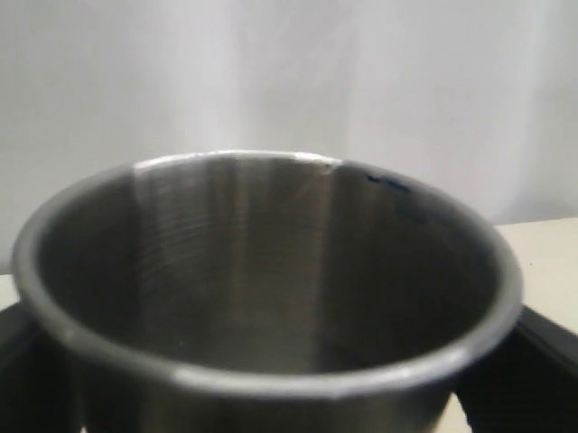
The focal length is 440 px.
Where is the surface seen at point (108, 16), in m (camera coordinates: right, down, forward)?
(-0.097, -0.098, 0.244)

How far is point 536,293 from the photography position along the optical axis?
29.5 cm

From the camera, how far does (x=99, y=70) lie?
0.826ft

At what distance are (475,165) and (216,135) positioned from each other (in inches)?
8.54

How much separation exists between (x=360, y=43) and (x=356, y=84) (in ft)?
0.087

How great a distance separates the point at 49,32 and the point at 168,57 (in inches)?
2.43

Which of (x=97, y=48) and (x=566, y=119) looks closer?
(x=97, y=48)

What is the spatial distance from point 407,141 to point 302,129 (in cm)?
8.7

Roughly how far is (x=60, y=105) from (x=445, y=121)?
26.6 cm

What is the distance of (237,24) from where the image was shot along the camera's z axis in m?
0.271

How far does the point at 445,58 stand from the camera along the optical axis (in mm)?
324

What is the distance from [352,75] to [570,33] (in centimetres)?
18.6

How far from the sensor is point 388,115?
0.327 meters

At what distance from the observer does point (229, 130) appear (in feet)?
0.961

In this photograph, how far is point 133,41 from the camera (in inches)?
9.96

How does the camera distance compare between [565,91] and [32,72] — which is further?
[565,91]

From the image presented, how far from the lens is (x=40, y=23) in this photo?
234 millimetres

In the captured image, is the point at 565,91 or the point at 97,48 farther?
the point at 565,91

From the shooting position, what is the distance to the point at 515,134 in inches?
14.59

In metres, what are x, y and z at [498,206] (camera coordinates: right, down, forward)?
(0.186, 0.009, 0.394)

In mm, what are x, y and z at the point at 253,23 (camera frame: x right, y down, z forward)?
(-21, -106, 274)
